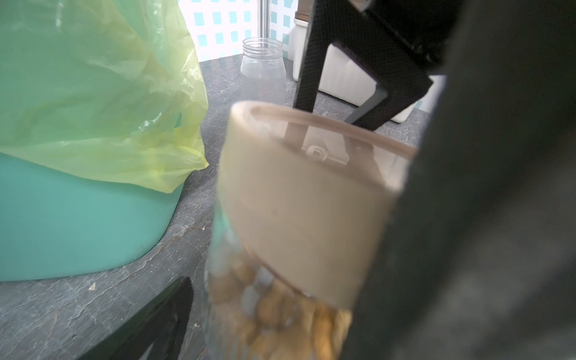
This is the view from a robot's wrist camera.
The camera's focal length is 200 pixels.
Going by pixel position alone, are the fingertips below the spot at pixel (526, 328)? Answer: No
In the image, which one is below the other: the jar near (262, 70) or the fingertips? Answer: The fingertips
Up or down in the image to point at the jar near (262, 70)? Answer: Up
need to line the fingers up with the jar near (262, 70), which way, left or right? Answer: Left
